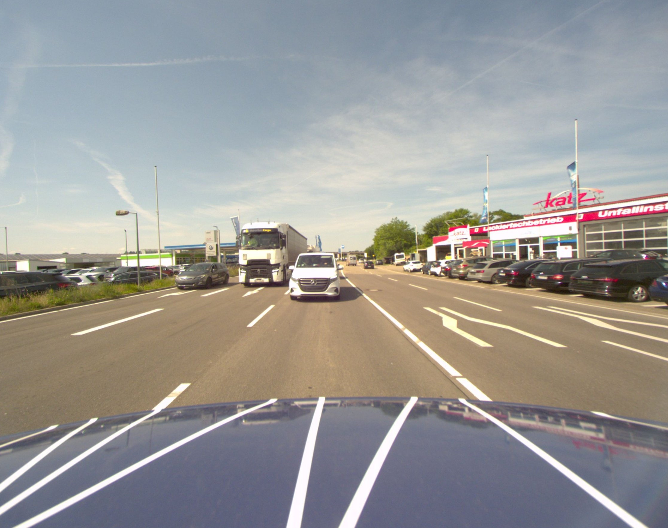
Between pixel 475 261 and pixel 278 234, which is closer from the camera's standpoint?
pixel 278 234

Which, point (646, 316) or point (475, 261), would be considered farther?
point (475, 261)

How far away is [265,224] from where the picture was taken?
52.0 ft

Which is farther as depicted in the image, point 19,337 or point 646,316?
point 646,316

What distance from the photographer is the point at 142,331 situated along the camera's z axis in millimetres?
6551

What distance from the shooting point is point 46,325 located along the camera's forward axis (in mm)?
7170

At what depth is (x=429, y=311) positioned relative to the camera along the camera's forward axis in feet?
27.8

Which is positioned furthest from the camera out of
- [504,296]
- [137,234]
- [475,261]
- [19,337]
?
[475,261]

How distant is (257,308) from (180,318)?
8.03 feet

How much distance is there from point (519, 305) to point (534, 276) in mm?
4814

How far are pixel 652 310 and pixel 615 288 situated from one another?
5.41ft

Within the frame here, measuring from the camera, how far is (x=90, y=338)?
19.8 ft

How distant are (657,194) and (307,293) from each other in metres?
30.8

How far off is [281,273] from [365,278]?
8.89 meters

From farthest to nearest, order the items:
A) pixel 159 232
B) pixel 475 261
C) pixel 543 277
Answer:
pixel 475 261 → pixel 159 232 → pixel 543 277

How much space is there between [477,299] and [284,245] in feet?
33.0

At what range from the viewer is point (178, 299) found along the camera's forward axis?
11786 mm

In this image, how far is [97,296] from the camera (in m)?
10.9

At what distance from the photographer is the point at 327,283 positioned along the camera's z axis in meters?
10.3

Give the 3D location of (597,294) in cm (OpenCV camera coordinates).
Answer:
(937, 107, 1020)

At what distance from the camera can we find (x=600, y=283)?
33.6 ft

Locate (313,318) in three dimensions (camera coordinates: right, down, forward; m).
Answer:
(-0.60, 1.55, 7.74)

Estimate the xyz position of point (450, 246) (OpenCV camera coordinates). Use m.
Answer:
(22.38, -3.41, 54.06)
